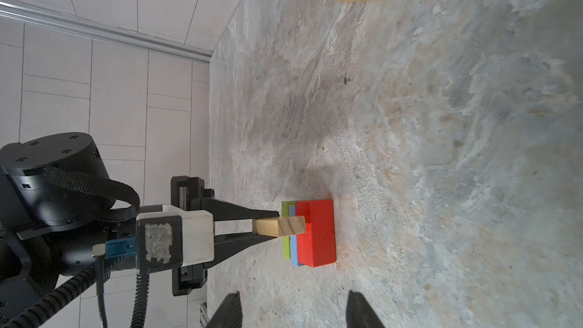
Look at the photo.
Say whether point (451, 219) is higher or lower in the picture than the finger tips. higher
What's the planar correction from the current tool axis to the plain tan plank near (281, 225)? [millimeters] 9 to the left / 64 down
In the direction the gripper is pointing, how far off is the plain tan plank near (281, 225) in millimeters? 121
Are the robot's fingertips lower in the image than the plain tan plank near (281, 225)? yes
